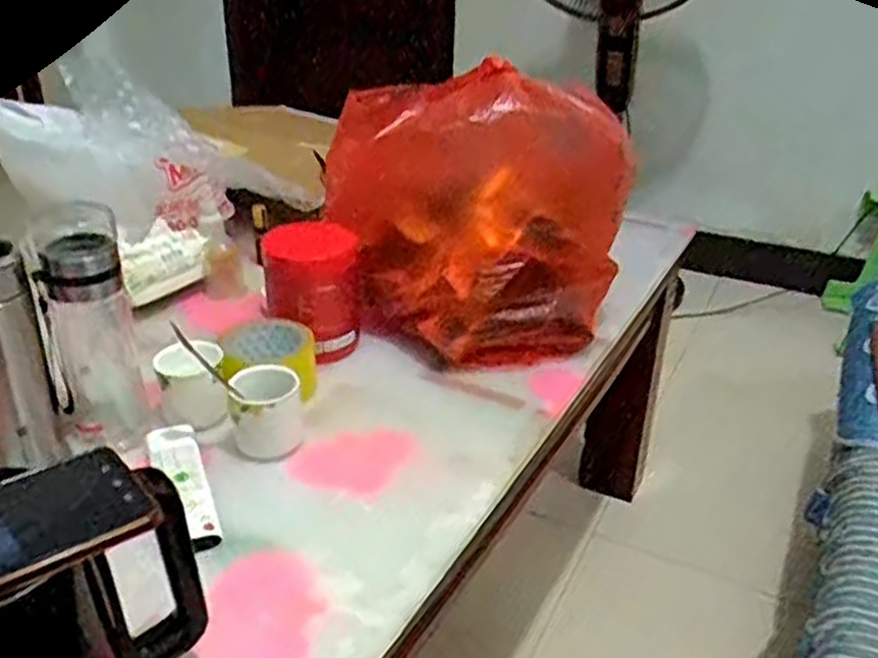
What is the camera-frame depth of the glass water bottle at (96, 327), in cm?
74.9
